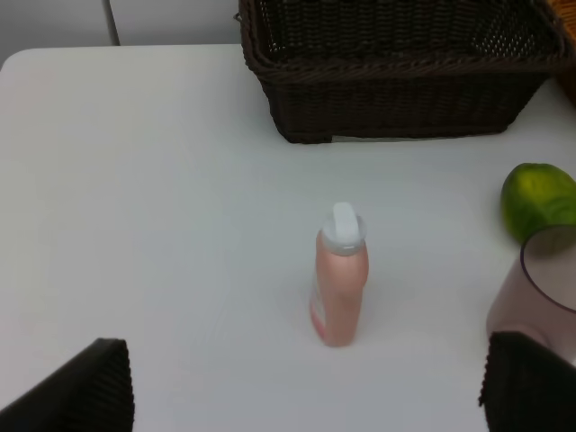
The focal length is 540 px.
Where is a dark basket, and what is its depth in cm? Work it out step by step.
Location: (348, 67)
Edge pixels: (253, 71), (555, 71)
Size in pixels = 555 - 253 = 302 px
Actual size ≈ 25.1 cm
Depth = focal length · actual size / size in pixels = 540 · 25.1 / 302 = 44.9 cm
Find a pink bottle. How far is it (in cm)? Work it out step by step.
Location: (340, 278)
Edge pixels: (316, 272), (366, 277)
Size in pixels = √((366 - 316)² + (277 - 272)²) = 50 px
Actual size ≈ 3.3 cm
Depth = focal length · actual size / size in pixels = 540 · 3.3 / 50 = 35.6 cm
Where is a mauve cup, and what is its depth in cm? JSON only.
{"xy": [535, 303], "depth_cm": 33.4}
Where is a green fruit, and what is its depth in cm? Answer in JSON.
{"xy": [538, 193], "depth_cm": 43.6}
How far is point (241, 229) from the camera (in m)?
0.470
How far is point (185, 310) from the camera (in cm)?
41.8
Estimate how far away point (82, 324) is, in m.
0.408
